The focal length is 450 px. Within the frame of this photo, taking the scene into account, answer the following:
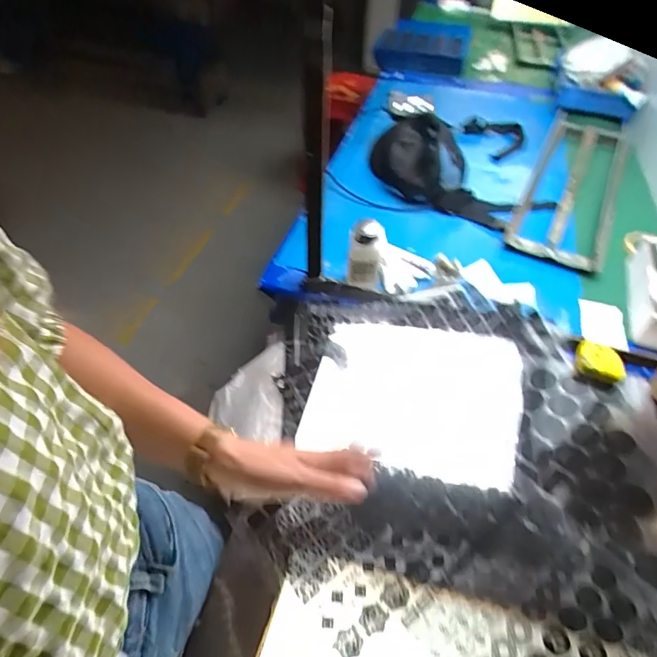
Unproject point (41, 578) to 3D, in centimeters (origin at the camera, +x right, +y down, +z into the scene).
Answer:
(-12.6, 10.9, 19.7)

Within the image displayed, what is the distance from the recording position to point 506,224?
2.966 ft

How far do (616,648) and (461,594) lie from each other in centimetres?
15.4

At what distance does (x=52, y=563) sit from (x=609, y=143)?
4.780 feet

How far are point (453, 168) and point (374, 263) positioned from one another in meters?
0.371

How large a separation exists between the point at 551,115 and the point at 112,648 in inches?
59.06

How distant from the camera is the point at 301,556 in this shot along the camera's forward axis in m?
0.499

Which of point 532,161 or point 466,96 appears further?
point 466,96

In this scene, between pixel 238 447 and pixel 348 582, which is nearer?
pixel 238 447

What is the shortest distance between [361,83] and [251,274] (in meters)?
0.954

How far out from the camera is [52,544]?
0.205 metres

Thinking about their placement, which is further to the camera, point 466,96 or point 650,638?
point 466,96

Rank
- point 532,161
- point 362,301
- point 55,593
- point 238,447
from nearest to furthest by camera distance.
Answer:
1. point 55,593
2. point 238,447
3. point 362,301
4. point 532,161

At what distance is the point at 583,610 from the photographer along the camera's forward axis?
0.470 metres

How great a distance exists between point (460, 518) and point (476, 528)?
19mm

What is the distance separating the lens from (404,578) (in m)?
0.487

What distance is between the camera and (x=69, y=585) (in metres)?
0.216

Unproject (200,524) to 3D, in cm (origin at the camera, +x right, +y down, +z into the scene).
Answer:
(-15.1, 23.1, 53.0)

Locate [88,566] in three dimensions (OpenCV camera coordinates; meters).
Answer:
(-0.122, 0.120, 0.228)

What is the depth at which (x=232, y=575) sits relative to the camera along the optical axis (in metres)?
0.683

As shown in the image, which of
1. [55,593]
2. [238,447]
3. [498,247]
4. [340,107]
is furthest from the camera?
[340,107]

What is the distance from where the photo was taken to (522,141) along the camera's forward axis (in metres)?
1.205

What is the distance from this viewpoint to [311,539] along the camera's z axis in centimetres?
51.1
